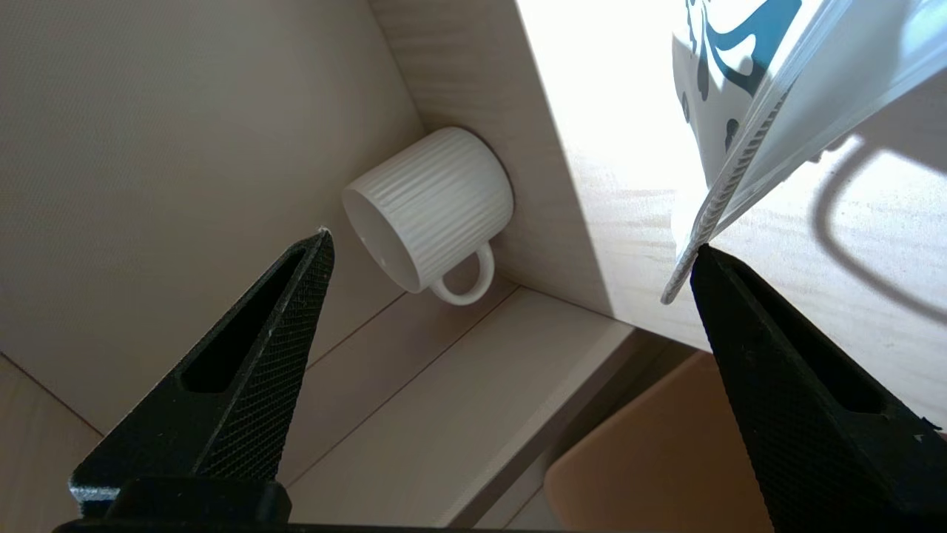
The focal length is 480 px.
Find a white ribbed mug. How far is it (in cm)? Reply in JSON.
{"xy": [429, 212], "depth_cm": 32.0}
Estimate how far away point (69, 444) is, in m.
0.28
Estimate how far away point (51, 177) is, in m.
0.27
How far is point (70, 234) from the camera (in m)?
0.28
